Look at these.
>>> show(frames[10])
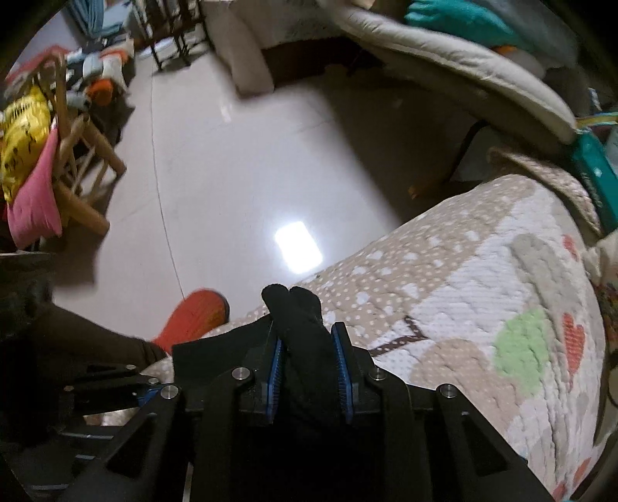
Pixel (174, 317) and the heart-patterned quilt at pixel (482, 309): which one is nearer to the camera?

heart-patterned quilt at pixel (482, 309)

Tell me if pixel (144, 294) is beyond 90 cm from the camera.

Nope

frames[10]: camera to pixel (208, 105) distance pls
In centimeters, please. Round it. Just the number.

73

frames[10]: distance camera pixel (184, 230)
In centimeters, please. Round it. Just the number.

57

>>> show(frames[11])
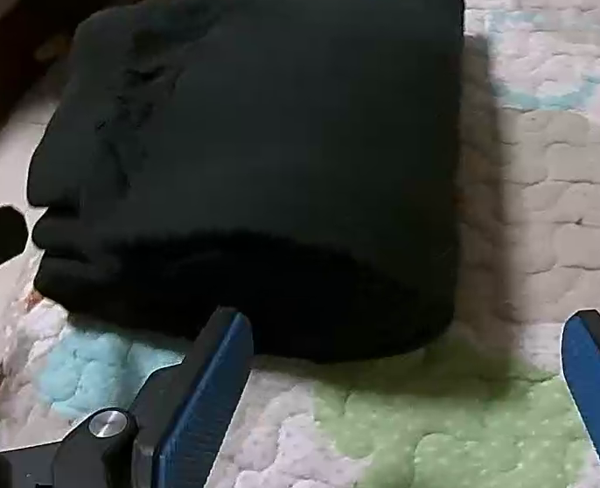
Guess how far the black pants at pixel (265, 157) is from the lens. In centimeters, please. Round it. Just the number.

16

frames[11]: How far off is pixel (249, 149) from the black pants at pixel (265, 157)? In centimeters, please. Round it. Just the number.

1

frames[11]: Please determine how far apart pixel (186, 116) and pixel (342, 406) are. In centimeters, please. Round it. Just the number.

12

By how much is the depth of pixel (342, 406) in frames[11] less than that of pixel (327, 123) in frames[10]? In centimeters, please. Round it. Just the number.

50

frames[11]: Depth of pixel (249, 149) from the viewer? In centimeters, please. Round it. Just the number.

17

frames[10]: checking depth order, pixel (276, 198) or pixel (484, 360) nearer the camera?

pixel (484, 360)

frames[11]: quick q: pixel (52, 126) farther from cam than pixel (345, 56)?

Yep

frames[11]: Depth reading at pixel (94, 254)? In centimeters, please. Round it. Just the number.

19

